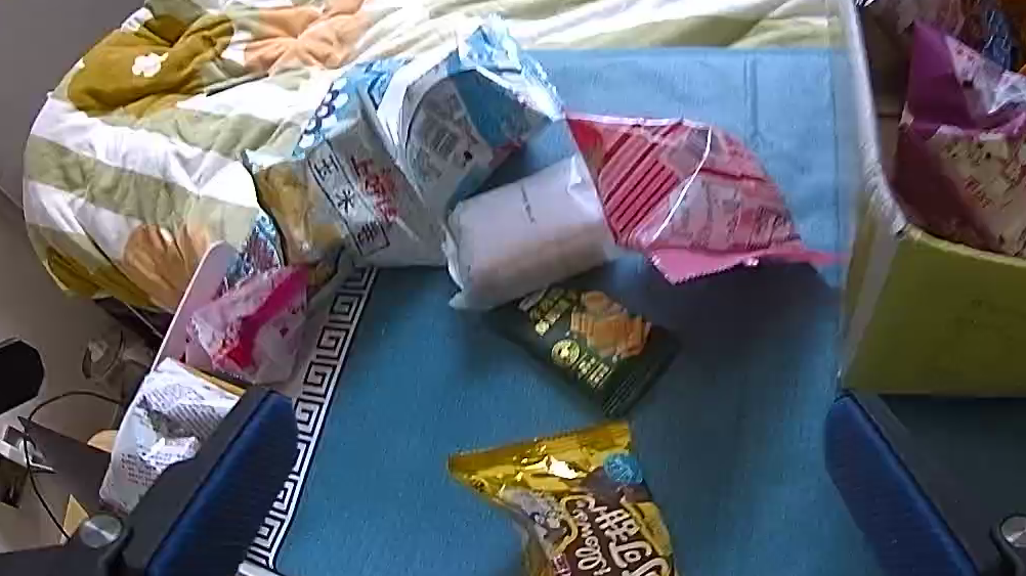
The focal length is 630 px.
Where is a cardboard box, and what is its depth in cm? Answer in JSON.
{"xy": [938, 316], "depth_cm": 18.7}
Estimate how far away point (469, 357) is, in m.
0.325
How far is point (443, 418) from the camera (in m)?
0.307
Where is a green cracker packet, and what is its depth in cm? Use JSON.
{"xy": [613, 353], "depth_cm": 29.4}
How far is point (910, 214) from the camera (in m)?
0.235
